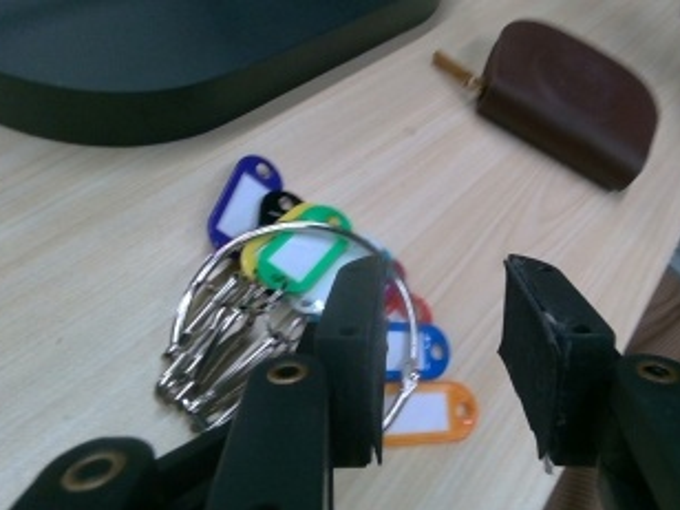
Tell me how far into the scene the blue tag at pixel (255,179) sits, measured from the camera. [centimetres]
19.3 centimetres

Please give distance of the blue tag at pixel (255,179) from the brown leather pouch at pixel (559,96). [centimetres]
17.1 centimetres

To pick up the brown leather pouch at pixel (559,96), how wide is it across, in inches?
4.0 inches

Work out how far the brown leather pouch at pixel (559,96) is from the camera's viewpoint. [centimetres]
26.1 centimetres

